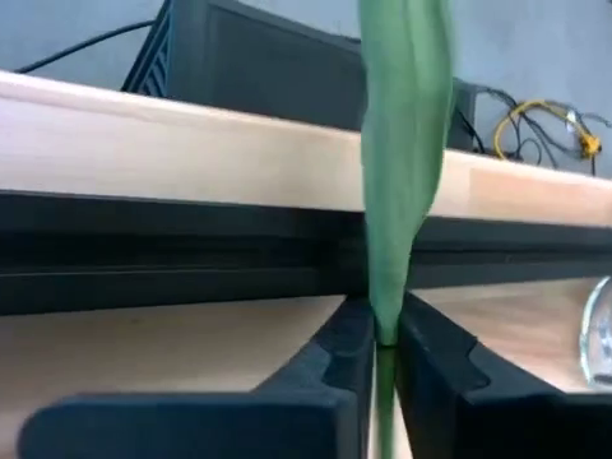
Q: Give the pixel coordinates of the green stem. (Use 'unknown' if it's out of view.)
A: (402, 140)
